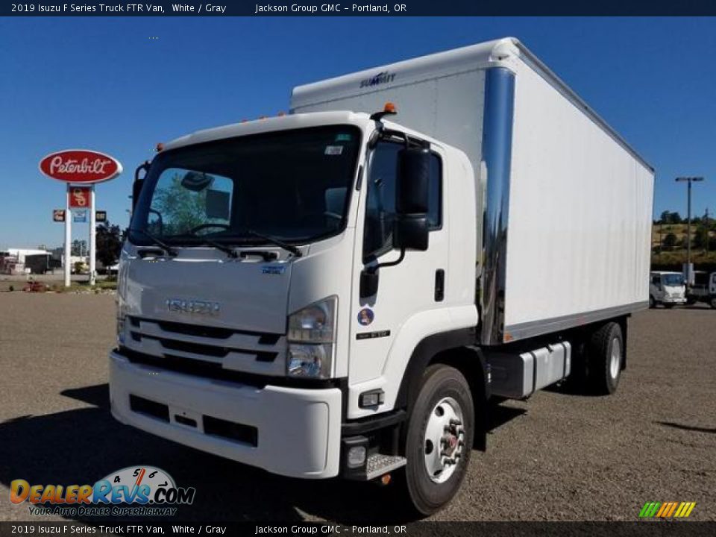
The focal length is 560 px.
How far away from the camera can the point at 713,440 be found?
18.3ft

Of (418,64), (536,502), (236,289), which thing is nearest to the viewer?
(236,289)

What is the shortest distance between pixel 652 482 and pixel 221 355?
3.58 m

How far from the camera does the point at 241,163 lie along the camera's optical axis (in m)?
3.77

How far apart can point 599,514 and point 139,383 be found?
3.25 m

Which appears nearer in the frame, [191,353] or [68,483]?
[191,353]

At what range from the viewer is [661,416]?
255 inches

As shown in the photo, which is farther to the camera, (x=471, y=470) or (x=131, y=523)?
(x=471, y=470)

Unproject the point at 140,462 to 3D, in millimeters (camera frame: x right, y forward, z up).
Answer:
(-1796, 4598, -1605)

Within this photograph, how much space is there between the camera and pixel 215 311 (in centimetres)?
334

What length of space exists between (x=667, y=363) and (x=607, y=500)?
24.1 feet

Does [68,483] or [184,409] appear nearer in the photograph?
[184,409]

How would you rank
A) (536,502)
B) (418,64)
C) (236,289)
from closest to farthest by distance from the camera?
(236,289)
(536,502)
(418,64)

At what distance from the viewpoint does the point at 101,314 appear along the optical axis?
17.9m

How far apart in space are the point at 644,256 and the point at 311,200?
758 cm

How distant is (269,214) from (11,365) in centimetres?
717

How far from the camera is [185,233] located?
3803 millimetres

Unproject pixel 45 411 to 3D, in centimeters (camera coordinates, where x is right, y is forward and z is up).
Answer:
(-342, 609, -156)

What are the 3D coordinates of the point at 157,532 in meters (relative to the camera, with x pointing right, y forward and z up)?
(-1.26, 3.50, -1.66)

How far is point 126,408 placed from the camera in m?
3.81

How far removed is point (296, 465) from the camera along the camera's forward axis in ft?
9.75

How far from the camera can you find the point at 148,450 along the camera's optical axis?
4.89 metres

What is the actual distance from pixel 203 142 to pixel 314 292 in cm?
171
